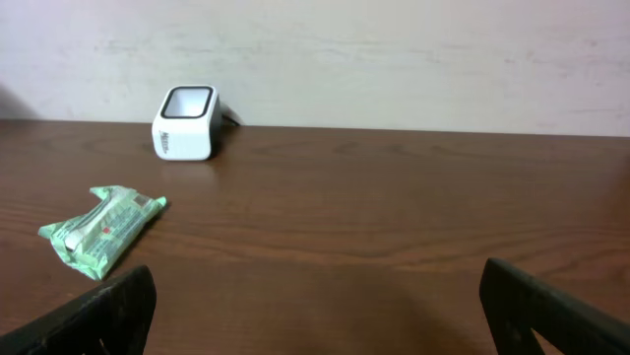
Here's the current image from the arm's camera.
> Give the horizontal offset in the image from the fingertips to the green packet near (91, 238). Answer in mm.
I'd say 208 mm to the left.
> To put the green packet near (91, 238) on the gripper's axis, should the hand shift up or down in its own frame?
It's down.
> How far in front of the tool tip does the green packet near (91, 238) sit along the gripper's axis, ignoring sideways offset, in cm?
That'd be 17.2 cm.
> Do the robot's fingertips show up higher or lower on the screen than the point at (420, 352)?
The robot's fingertips are higher in the image.
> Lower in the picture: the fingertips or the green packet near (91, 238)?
The fingertips are lower in the picture.
